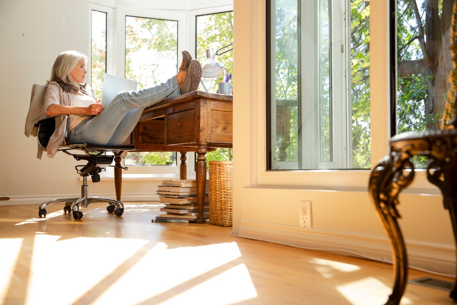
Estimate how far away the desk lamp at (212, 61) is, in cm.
280.1
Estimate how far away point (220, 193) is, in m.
2.36
